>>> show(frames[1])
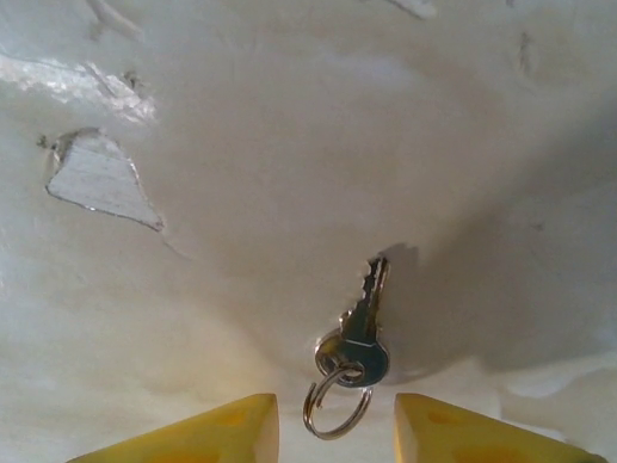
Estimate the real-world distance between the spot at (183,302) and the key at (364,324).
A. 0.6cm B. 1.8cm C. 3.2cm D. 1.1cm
C. 3.2cm
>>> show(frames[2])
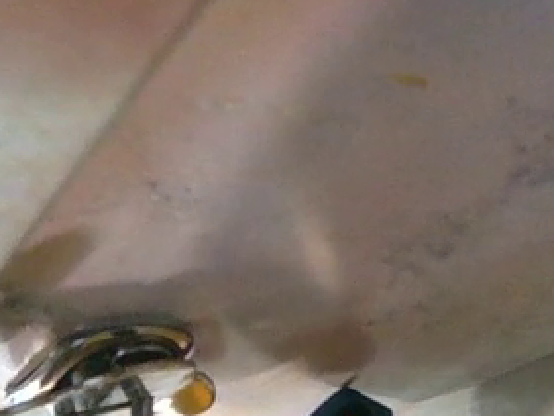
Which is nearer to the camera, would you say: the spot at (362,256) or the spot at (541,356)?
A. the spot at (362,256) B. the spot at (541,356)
A. the spot at (362,256)
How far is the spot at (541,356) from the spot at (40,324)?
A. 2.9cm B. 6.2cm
B. 6.2cm
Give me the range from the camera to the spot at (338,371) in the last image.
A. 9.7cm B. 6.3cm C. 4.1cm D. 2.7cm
A. 9.7cm
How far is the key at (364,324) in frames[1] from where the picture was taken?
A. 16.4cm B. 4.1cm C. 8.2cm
C. 8.2cm
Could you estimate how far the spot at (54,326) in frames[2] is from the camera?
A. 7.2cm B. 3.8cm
A. 7.2cm
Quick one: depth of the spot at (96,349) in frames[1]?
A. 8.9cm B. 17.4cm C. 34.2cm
A. 8.9cm
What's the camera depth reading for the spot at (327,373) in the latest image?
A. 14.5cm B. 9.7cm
B. 9.7cm
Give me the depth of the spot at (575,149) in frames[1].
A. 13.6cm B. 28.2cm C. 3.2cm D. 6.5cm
D. 6.5cm
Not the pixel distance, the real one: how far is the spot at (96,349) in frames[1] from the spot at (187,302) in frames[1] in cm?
2.2cm
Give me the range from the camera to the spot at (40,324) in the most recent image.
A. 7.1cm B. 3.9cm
A. 7.1cm
